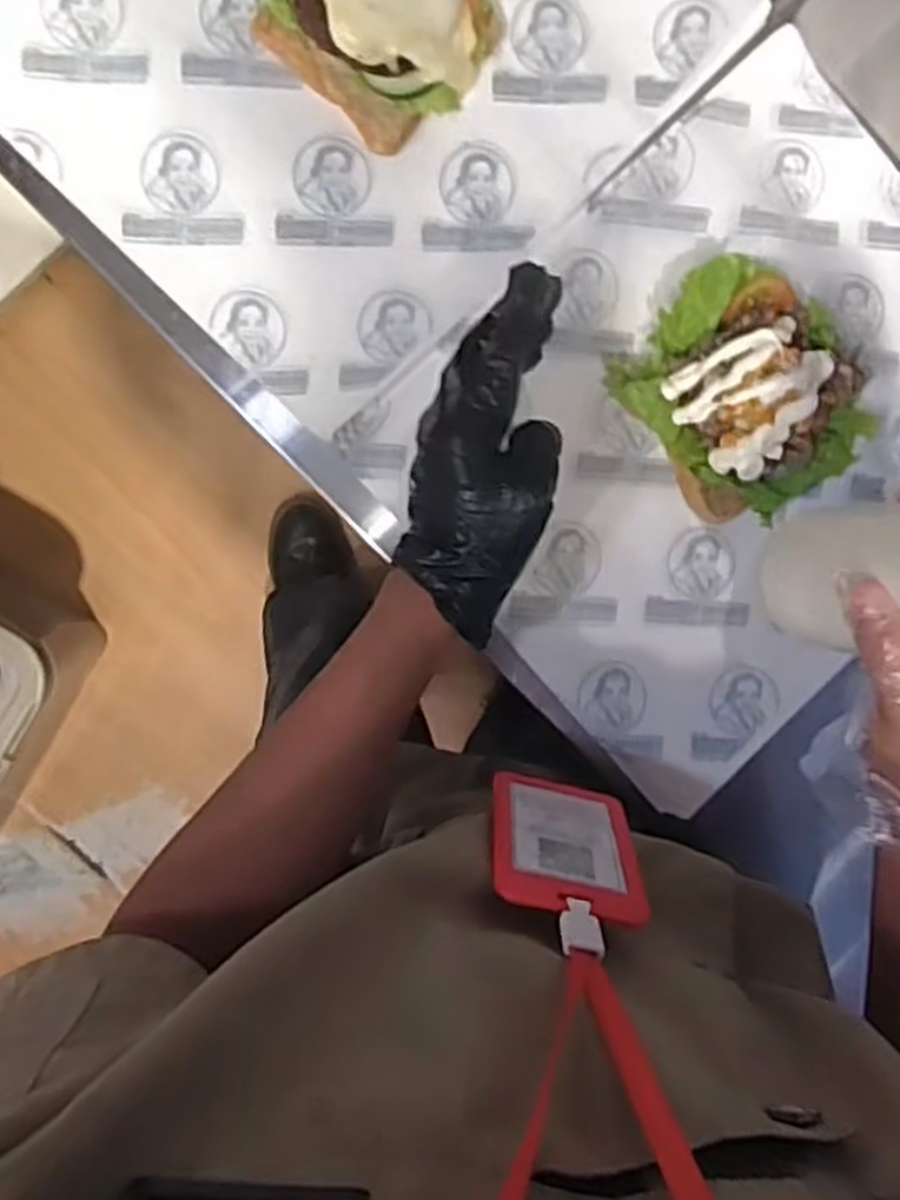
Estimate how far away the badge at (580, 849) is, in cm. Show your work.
Edges: (490, 851), (635, 851)
Actual size ≈ 6.8 cm
Size in the image = 635 - 490 = 145 px
Focal length ≈ 940 px
Distance = focal length * actual size / size in the image = 940 * 6.8 / 145 = 44.1 cm
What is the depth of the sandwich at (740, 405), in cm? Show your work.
Edges: (691, 267), (842, 475)
Actual size ≈ 14.3 cm
Size in the image = sqrt((842 - 691)^2 + (475 - 267)^2) = 257 px
Distance = focal length * actual size / size in the image = 940 * 14.3 / 257 = 52.3 cm
